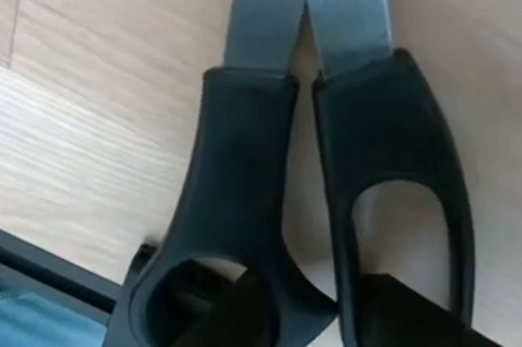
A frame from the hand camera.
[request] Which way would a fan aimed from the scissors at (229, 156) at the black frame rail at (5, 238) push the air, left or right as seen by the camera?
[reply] Left.
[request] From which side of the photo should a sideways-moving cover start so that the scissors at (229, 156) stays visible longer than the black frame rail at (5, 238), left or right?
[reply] Left.
